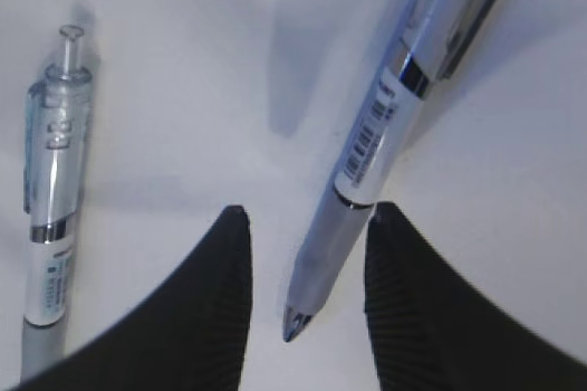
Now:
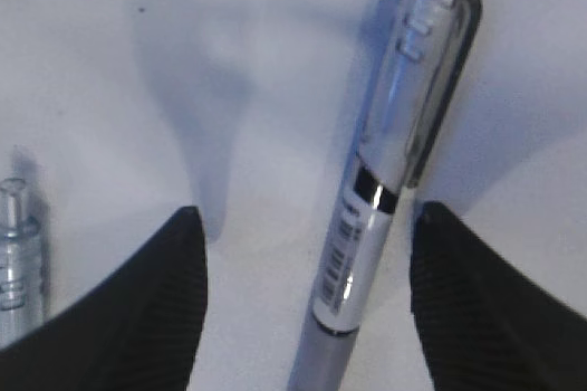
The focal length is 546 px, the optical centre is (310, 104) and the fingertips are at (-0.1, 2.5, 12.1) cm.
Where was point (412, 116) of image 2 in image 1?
[460, 6]
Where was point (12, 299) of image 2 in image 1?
[58, 140]
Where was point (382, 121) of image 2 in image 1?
[431, 7]
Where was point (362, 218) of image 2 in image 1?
[396, 99]
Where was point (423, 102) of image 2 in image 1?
out of view
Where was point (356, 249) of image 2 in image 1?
[386, 128]
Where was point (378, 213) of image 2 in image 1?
[412, 96]
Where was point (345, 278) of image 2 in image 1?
[371, 154]
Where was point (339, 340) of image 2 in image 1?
[355, 212]
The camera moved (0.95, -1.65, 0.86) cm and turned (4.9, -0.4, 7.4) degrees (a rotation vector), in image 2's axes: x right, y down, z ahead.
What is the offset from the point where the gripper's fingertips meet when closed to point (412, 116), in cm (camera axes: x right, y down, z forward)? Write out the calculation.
Match in image 1: (460, 6)
Lens distortion: small
With the camera's turn undone = (460, 6) rotated by (-4.9, 0.4, -7.4) degrees = (451, 35)
Disparity in y = 35 − 116 = -81 px
Pixels from centre = 35 − 104 = -69 px
Depth = (focal length × move down − pixels from centre × move ahead) ÷ disparity = (546 × (-1.65) − (-69) × 0.86) ÷ (-81) = (-900.9 − (-59.34)) ÷ (-81) = -841.56 ÷ (-81) = 10.4 cm
Right of the camera = (x − centre x) × depth ÷ focal length = (412 − 310) × 10.4 ÷ 546 = 1.9 cm
Down from the camera = (y − centre y) × depth ÷ focal length = (116 − 104) × 10.4 ÷ 546 = 0.2 cm
Offset = (right, down, depth) − fingertips = (1.9, 0.2, 10.4) − (-0.1, 2.5, 12.1) = (2.0, -2.3, -1.7) cm
If I closed now, would that point be between the fingertips? no
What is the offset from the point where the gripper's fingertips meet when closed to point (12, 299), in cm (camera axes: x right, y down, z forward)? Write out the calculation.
Match in image 1: (58, 140)
Lens distortion: small
With the camera's turn undone = (58, 140) rotated by (-4.9, 0.4, -7.4) degrees = (69, 219)
Disparity in y = 219 − 299 = -80 px
Pixels from centre = 219 − 104 = 115 px
Depth = (focal length × move down − pixels from centre × move ahead) ÷ disparity = (546 × (-1.65) − 115 × 0.86) ÷ (-80) = (-900.9 − 98.9) ÷ (-80) = -999.8 ÷ (-80) = 12.5 cm
Right of the camera = (x − centre x) × depth ÷ focal length = (12 − 310) × 12.5 ÷ 546 = -6.8 cm
Down from the camera = (y − centre y) × depth ÷ focal length = (299 − 104) × 12.5 ÷ 546 = 4.5 cm
Offset = (right, down, depth) − fingertips = (-6.8, 4.5, 12.5) − (-0.1, 2.5, 12.1) = (-6.7, 2.0, 0.4) cm
If I closed now, would that point be between the fingertips? no
